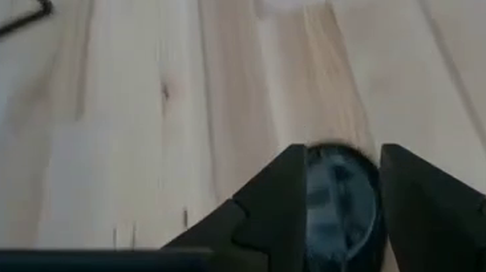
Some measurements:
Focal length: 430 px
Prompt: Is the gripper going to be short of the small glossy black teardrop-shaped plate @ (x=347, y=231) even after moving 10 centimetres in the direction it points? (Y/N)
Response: N.

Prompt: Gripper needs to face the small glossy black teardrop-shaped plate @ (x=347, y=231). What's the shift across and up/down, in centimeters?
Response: 0.6 centimetres right, 5.9 centimetres down.

